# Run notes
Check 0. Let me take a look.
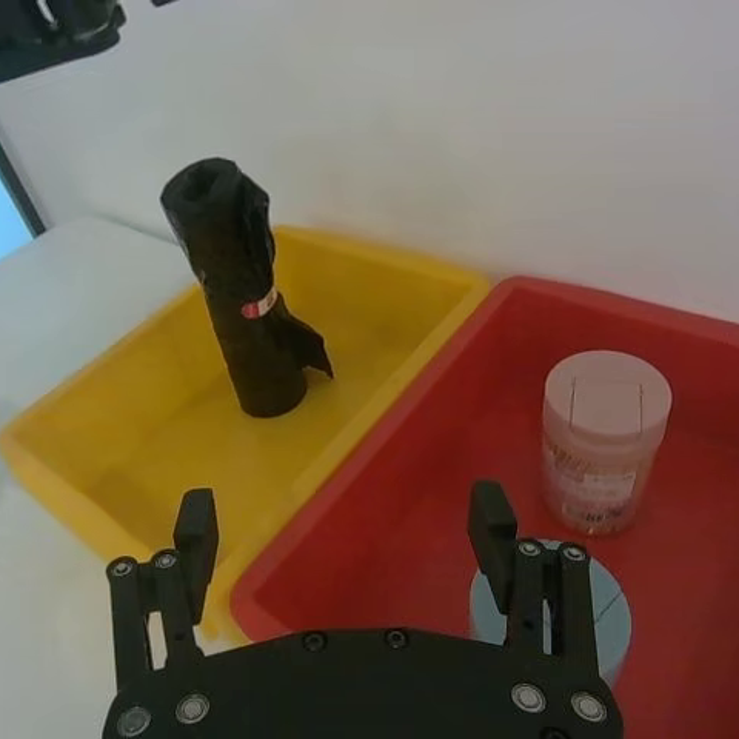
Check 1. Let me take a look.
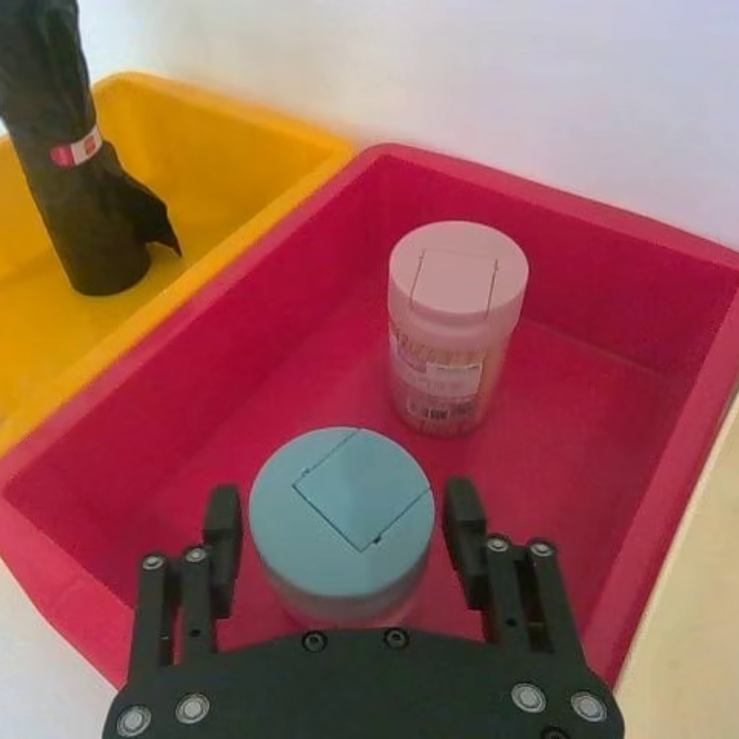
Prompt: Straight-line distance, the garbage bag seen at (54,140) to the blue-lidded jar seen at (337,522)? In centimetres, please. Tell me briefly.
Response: About 21.5 cm, straight-line.

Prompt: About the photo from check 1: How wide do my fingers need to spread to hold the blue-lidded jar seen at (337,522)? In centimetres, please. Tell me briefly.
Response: It's about 4.7 cm across.

